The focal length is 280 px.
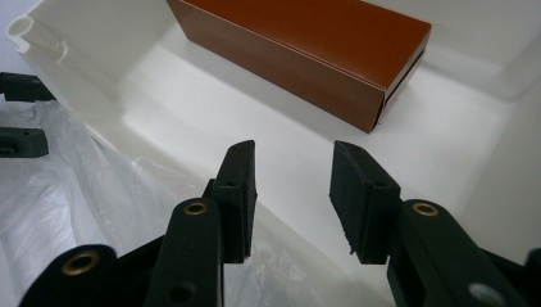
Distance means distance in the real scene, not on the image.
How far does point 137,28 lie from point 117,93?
0.058 metres

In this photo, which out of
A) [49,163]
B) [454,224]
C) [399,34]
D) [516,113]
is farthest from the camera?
[49,163]

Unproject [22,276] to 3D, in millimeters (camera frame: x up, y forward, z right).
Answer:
(-84, 188, -168)

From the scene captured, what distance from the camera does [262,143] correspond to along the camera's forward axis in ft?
0.655

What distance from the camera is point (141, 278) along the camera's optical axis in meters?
0.064

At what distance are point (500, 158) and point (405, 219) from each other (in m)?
0.150

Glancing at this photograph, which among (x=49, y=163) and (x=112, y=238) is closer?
(x=112, y=238)

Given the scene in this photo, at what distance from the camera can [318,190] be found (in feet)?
0.586

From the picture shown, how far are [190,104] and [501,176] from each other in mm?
219

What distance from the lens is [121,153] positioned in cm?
18.9

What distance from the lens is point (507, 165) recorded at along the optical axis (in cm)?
16.8

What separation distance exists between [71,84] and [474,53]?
28.6 centimetres

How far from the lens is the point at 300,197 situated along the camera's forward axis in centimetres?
17.9

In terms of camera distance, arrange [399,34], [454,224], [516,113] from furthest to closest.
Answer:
[516,113]
[399,34]
[454,224]

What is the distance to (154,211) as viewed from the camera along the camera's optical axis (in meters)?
0.193

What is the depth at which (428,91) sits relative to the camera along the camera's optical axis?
0.638 feet

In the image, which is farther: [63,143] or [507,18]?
[63,143]

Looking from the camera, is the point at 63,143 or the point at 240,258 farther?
the point at 63,143

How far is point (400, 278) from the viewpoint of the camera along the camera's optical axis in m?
0.068

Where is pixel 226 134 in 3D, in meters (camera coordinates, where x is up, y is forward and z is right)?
(0.014, 0.208, -0.033)

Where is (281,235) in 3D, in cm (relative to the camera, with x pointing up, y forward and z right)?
(-5.0, 17.0, 0.7)

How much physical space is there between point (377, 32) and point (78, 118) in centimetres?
21.1

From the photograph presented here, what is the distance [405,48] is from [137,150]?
0.189 metres
